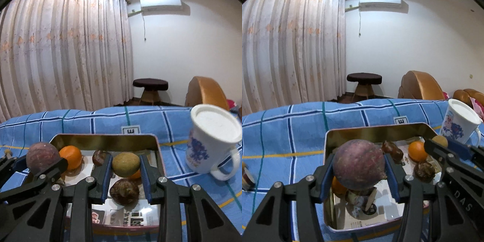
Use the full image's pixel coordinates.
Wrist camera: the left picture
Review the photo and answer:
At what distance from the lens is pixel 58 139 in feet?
0.69

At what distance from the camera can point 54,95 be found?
1055 millimetres

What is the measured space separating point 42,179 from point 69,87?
1333 millimetres

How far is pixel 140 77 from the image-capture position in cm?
228.7

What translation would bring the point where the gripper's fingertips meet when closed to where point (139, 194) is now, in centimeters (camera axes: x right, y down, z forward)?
(2.1, 6.1, 1.1)

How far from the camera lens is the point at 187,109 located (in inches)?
9.61

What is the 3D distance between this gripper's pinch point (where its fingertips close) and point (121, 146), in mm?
86

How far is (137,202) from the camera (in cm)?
12.8

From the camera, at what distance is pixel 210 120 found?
136mm

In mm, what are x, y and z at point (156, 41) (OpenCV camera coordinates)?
(686, -1571, 1762)

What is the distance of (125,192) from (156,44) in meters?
2.42

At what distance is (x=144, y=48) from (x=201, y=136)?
7.835 ft

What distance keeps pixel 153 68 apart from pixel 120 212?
7.859 ft

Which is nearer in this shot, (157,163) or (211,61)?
(157,163)

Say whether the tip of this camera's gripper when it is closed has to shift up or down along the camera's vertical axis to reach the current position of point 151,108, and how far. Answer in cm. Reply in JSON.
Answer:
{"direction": "up", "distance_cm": 7.3}

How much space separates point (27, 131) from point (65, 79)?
108.1 centimetres

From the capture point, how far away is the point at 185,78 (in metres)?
1.86

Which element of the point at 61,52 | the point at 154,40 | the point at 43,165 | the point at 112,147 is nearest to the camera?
the point at 43,165

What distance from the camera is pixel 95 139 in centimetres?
20.8

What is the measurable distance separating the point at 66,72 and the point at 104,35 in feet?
2.88

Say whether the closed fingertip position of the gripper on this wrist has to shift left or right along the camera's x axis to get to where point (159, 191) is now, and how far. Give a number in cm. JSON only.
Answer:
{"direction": "right", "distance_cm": 2.1}

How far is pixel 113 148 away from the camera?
21.6 centimetres

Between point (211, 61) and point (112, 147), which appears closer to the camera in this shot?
point (112, 147)

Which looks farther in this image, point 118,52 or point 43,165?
point 118,52

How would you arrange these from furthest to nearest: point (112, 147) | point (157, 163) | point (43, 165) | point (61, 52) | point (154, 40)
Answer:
point (154, 40) → point (61, 52) → point (112, 147) → point (157, 163) → point (43, 165)

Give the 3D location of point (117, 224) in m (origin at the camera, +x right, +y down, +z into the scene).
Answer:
(-0.006, 0.126, 0.096)

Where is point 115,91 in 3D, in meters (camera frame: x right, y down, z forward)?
(-0.089, -0.524, 1.997)
